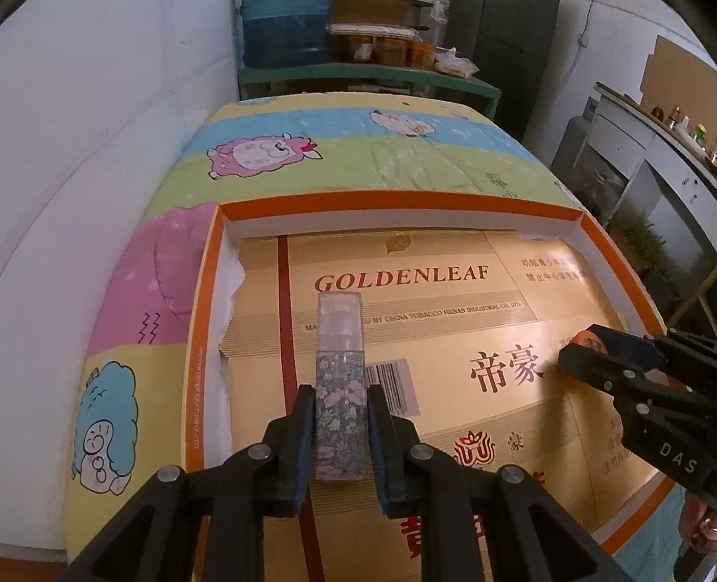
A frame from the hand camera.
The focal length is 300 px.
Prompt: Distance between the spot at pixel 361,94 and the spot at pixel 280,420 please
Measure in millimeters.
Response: Approximately 552 mm

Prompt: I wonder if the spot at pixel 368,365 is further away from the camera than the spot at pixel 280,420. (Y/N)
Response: Y

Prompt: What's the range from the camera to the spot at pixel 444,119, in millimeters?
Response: Approximately 411 mm

